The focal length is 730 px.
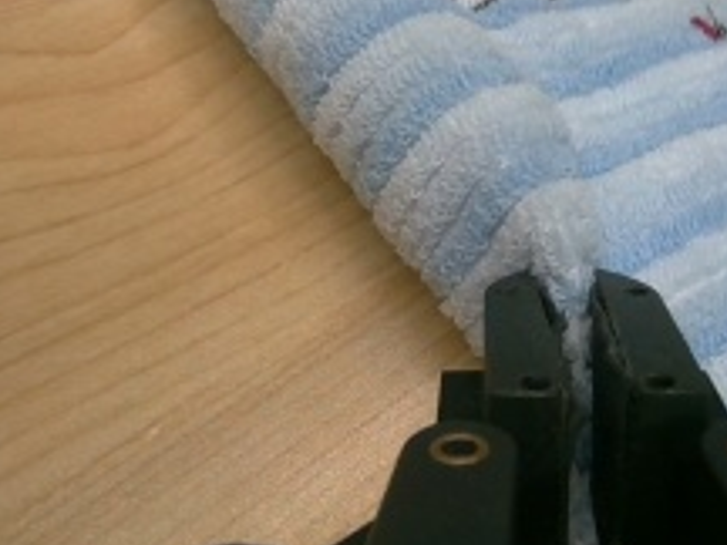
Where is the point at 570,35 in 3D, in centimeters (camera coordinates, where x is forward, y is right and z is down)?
(13.2, 3.8, -4.4)

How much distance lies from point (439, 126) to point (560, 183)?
0.02m

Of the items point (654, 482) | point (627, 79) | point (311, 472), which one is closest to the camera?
point (654, 482)

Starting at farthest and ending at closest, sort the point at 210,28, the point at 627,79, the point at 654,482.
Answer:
the point at 210,28 > the point at 627,79 > the point at 654,482

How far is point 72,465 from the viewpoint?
0.11 meters

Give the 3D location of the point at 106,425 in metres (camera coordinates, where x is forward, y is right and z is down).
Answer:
(0.112, -0.036, 0.022)

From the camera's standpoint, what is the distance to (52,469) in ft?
0.36

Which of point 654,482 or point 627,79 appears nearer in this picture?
point 654,482

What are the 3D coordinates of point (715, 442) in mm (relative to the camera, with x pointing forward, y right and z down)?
(66, 34, 17)

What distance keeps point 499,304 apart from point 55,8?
0.376 ft

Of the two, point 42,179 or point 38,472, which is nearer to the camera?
point 38,472

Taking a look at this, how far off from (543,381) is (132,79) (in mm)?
105

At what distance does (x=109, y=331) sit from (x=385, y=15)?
6.4 cm

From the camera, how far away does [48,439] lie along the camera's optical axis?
0.11 meters

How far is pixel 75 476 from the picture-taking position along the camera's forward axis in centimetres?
10.8

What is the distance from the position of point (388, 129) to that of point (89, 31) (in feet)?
0.26

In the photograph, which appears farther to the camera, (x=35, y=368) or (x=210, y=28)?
(x=210, y=28)

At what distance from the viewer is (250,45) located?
0.452ft

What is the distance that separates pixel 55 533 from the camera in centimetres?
10.4

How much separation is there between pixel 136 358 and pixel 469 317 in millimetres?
52

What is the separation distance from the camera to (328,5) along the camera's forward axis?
0.11 meters

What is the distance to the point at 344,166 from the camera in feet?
0.42

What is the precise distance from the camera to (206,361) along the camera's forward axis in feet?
0.39
